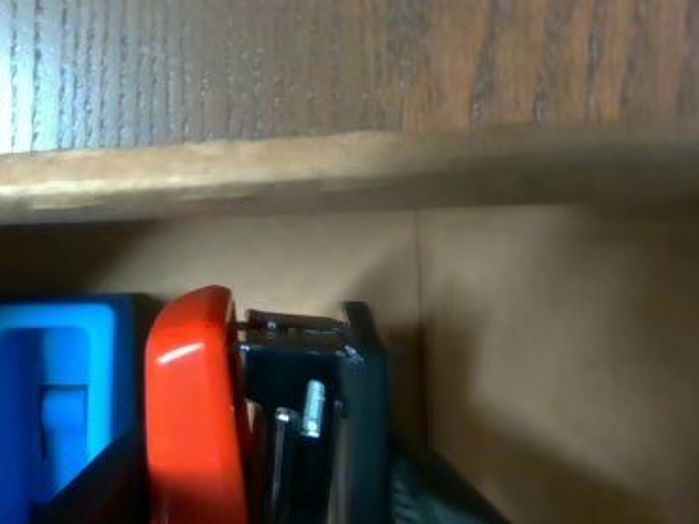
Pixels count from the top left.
Prompt: Distance the end effector must still advance to draw even with the box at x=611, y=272, in centimeters? Roughly is fine.
Response: approx. 6 centimetres

Prompt: How big is the sideways gap from the hand to the box, and which way, in centimeters? Roughly is fine.
Response: 8 centimetres to the right

